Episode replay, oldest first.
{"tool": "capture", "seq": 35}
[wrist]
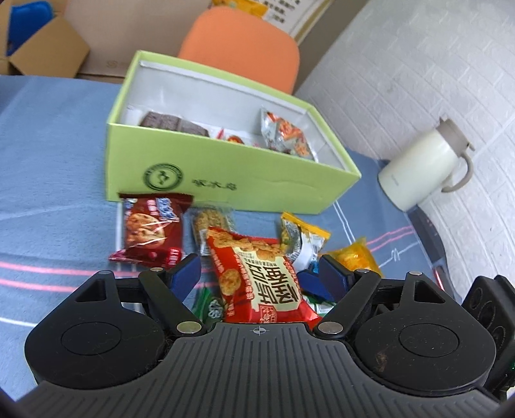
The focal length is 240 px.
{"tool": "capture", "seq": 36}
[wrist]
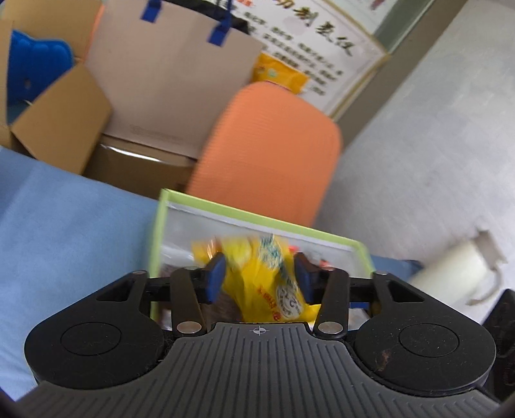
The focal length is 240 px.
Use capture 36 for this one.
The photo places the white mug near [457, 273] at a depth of 397 mm.
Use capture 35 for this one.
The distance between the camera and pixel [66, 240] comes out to 151 mm.
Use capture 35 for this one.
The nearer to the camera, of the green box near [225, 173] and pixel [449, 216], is the green box near [225, 173].
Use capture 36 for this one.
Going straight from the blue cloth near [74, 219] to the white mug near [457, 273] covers 701 mm.
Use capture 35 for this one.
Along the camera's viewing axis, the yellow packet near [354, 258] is 254 mm out.
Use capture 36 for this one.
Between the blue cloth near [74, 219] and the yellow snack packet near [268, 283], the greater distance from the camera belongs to the blue cloth.
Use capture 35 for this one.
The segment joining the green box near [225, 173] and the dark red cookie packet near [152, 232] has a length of 84 mm.
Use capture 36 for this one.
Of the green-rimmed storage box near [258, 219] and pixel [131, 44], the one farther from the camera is pixel [131, 44].
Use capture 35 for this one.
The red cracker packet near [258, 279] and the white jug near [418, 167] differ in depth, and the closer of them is the red cracker packet.
